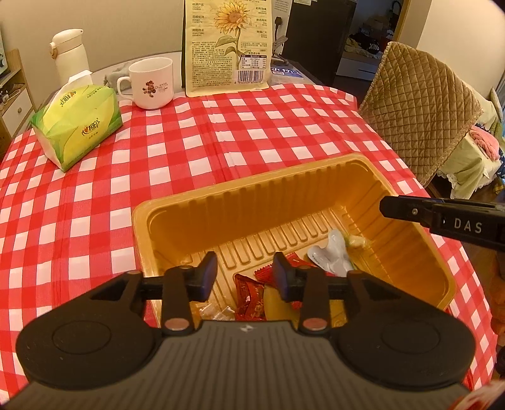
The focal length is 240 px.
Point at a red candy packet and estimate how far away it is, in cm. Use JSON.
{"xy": [251, 300], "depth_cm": 19.4}
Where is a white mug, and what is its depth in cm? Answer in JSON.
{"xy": [151, 84], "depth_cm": 35.3}
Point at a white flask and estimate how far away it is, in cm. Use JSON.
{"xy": [71, 52], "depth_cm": 27.3}
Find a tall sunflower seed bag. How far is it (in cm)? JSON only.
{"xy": [227, 47], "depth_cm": 40.9}
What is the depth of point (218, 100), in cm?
43.7
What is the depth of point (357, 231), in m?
0.281
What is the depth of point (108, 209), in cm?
25.7
